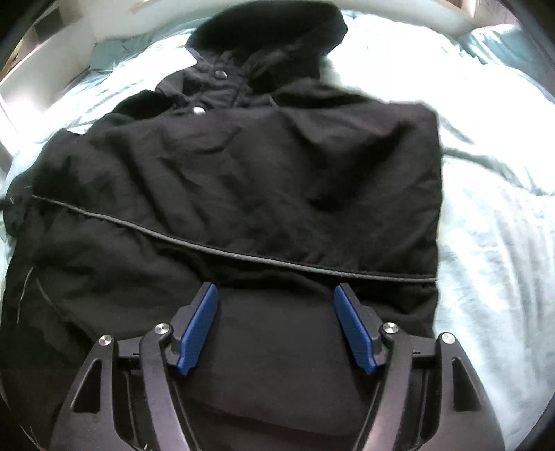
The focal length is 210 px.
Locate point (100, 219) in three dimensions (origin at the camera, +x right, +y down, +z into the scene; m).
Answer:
(-0.135, -0.008, 0.123)

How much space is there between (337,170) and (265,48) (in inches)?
8.56

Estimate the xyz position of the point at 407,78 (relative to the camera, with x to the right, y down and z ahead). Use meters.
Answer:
(0.210, -0.243, 0.228)

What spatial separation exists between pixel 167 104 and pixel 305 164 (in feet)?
0.628

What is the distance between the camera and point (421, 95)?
0.677ft

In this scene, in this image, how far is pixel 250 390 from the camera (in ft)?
0.222

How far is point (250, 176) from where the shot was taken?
4.93 inches

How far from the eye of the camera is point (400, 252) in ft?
0.329

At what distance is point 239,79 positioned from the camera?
19.1cm

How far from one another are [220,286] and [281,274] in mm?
38

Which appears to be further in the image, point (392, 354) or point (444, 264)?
point (444, 264)

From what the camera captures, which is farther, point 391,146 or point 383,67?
point 383,67

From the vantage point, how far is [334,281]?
0.110 metres

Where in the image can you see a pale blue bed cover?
[486, 207]

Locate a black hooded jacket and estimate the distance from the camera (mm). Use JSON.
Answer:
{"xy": [260, 173], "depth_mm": 124}

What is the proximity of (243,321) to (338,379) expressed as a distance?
0.054 metres

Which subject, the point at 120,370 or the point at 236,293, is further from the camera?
the point at 236,293

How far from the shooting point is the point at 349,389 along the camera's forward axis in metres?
0.064

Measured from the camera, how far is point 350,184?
4.65 inches
